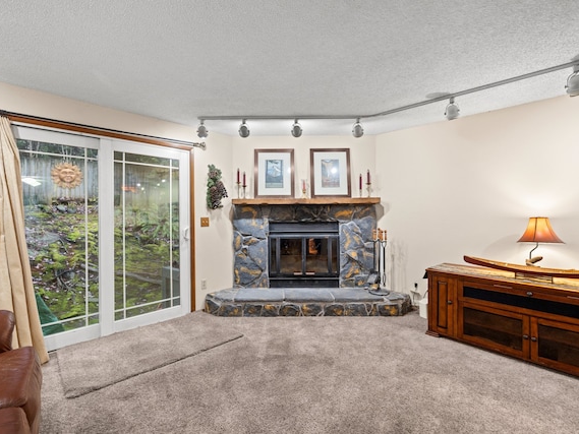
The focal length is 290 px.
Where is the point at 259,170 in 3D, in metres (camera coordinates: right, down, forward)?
(-0.42, -0.66, 4.13)

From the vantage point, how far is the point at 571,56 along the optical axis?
84.5 inches

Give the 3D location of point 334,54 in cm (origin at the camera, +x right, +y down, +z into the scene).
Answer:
(31, -113, 206)

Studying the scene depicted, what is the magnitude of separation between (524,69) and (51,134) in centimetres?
405

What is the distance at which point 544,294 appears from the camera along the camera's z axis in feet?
7.89

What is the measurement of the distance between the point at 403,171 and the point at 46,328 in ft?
14.2

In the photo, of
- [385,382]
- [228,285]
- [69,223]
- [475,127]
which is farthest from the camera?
[228,285]

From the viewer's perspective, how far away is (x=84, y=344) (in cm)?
277

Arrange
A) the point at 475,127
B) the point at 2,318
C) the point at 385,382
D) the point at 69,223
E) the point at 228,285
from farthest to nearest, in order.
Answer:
the point at 228,285 → the point at 475,127 → the point at 69,223 → the point at 385,382 → the point at 2,318

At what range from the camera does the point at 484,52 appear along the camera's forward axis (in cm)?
207

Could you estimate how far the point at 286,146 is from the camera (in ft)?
13.6

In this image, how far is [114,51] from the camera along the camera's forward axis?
76.4 inches

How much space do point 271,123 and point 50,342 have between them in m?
3.16

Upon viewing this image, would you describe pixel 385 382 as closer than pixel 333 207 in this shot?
Yes

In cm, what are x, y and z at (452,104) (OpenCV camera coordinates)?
(149, -104, 276)

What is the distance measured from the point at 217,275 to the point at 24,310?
2.02 m

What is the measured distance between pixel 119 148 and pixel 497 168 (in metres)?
4.05

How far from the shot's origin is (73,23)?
5.39 feet

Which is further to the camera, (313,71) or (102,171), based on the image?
(102,171)

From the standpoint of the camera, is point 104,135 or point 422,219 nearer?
point 104,135

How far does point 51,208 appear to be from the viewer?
107 inches

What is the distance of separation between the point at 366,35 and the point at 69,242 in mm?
3135

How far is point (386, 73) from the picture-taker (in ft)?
7.78
